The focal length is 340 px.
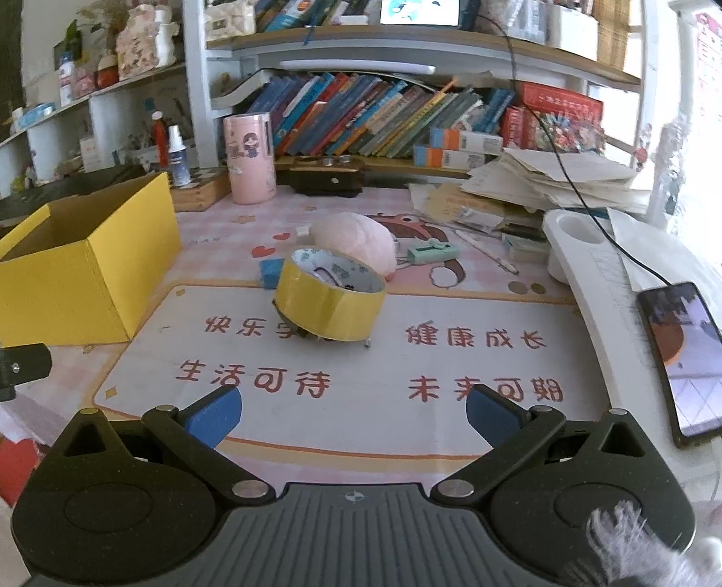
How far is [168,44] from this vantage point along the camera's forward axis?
0.54 meters

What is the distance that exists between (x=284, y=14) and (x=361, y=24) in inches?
6.63

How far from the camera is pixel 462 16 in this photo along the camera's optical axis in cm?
47.2

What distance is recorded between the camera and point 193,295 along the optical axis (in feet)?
1.21

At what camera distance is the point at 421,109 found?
644 mm

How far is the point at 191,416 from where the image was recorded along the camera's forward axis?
0.284 ft

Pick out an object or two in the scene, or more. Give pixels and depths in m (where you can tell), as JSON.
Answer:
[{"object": "window", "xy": [702, 190]}, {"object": "table mat", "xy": [365, 414], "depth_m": 0.245}]

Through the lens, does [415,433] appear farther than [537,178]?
No

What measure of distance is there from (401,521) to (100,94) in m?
1.14

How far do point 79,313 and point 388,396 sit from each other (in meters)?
0.31

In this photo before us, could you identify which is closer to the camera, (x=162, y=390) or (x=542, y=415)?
(x=542, y=415)

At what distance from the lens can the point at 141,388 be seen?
25.3cm

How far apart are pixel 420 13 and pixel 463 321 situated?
1.889 feet

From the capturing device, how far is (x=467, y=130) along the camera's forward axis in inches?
25.96

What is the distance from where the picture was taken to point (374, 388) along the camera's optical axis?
10.51 inches

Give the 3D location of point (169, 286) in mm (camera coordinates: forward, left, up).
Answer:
(383, 234, 10)

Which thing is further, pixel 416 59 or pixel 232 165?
pixel 416 59

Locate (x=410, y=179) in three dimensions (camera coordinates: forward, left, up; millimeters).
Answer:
(689, -102, 234)
